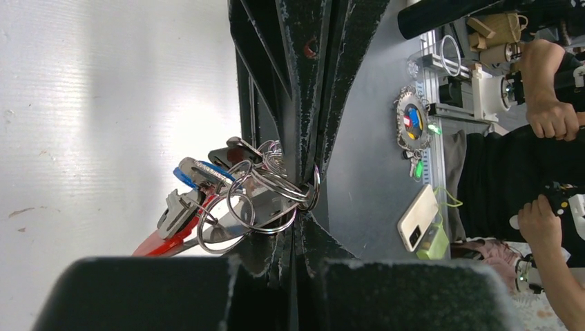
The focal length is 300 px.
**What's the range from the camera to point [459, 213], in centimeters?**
It's about 101.3 cm away.

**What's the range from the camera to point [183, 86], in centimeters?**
It's about 37.3 cm away.

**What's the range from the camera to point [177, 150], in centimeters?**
It's about 36.3 cm away.

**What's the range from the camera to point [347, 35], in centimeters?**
It's about 9.1 cm away.

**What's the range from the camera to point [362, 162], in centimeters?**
It's about 58.2 cm away.

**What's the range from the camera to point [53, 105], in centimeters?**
It's about 29.1 cm away.

